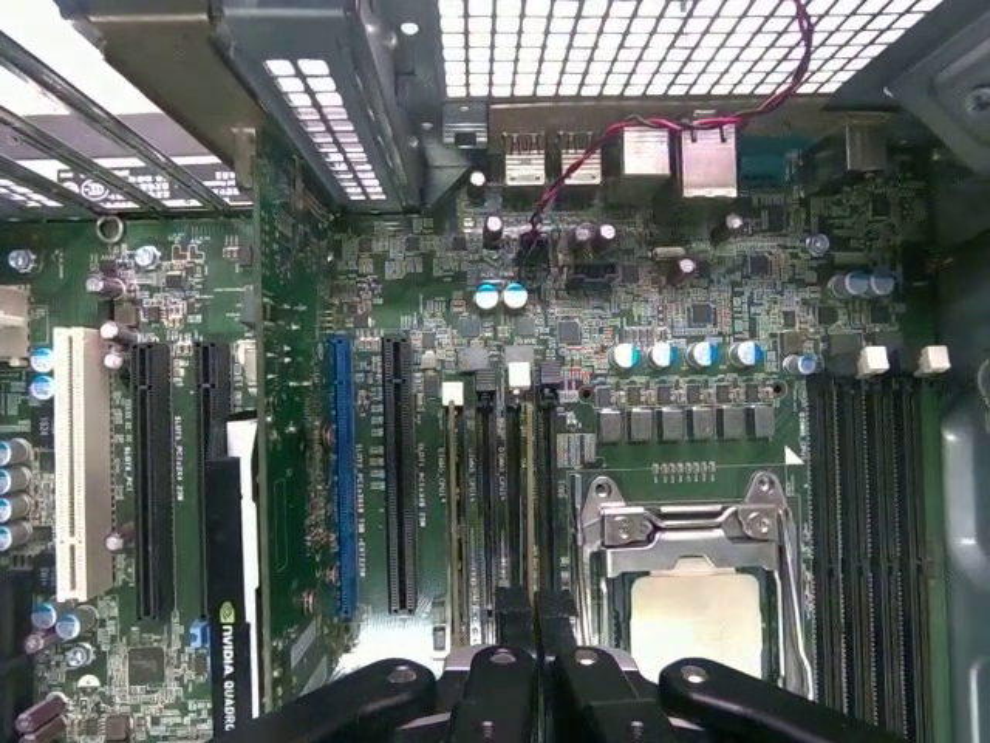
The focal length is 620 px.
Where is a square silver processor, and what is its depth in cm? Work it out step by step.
Pixel: (696, 613)
Endpoints: (630, 622), (761, 616)
Span in pixels = √((761 - 630)² + (622 - 616)²) = 131 px
True span ≈ 4.3 cm
Distance from the camera = focal length · true span / span in pixels = 620 · 4.3 / 131 = 20.4 cm
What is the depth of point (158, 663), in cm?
20.2
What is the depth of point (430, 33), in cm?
13.9
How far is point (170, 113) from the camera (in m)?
0.128
